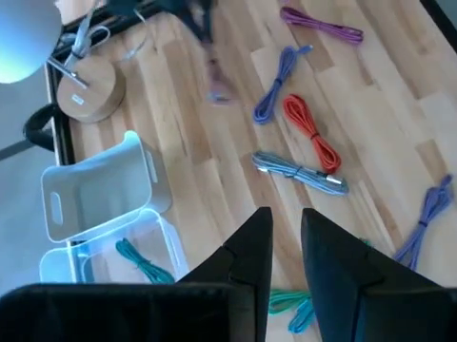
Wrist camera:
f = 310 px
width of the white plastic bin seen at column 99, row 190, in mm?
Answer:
My estimate is 206mm.
